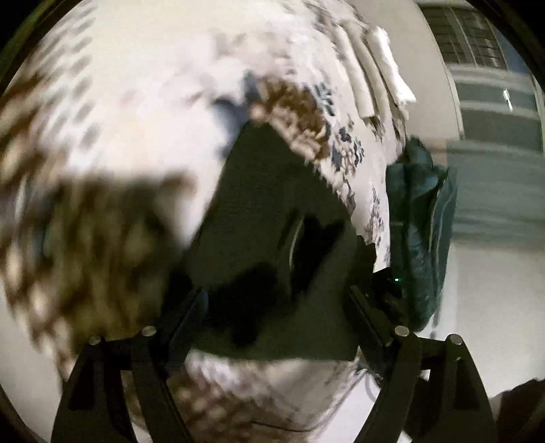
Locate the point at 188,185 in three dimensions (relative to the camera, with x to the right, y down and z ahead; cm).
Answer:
(-5.9, -3.2, 13.1)

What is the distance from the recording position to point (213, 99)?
0.133 meters

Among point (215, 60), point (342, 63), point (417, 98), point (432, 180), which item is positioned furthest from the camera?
point (417, 98)

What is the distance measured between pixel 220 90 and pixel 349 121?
31.2 cm

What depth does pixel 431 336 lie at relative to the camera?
808mm

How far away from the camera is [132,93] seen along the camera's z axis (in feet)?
0.278

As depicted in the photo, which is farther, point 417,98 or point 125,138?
point 417,98

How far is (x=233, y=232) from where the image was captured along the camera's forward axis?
0.524 ft

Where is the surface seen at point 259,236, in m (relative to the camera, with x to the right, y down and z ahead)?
(-0.013, 0.003, 0.177)

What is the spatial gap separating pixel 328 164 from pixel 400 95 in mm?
307

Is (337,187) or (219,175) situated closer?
(219,175)

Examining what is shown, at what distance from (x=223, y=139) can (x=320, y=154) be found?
0.160 metres

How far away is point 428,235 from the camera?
0.598 metres

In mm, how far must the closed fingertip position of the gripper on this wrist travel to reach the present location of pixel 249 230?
58

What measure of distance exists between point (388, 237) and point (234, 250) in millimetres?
649

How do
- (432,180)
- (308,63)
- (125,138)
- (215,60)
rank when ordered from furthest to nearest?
1. (432,180)
2. (308,63)
3. (215,60)
4. (125,138)

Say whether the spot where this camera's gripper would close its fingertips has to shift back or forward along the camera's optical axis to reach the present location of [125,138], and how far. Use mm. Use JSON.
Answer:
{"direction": "back", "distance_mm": 40}

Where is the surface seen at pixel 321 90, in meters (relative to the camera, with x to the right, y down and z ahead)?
(0.073, -0.221, 0.261)

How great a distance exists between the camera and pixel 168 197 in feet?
0.395

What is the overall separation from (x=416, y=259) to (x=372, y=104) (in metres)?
0.591

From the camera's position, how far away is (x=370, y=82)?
35.8 cm

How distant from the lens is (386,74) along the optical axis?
0.323 m

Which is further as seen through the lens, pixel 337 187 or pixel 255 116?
pixel 337 187

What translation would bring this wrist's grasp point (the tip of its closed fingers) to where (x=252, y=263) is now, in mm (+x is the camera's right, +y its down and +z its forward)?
(-18, -9, 41)

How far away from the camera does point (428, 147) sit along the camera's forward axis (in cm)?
124.3

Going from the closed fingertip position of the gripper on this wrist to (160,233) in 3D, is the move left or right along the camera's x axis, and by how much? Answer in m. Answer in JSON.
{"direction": "left", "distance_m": 0.073}

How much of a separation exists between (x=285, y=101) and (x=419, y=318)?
1.081 m
